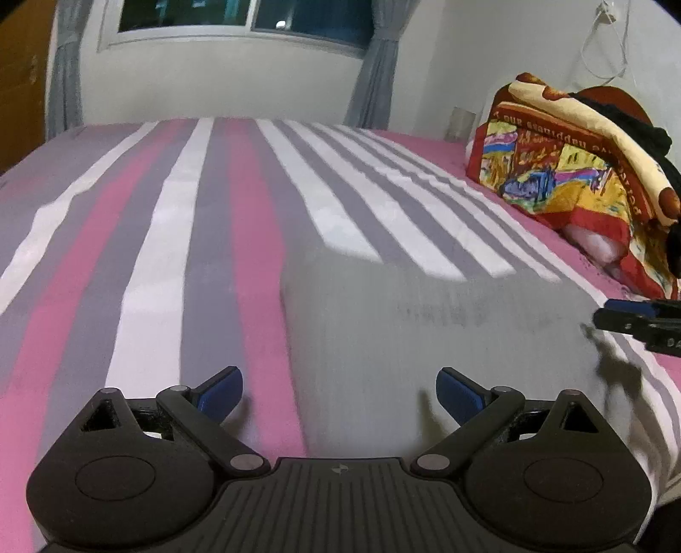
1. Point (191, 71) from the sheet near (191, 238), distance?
About 178.8 cm
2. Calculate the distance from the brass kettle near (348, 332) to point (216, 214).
I'd need a view that shows the brass kettle, and this one doesn't.
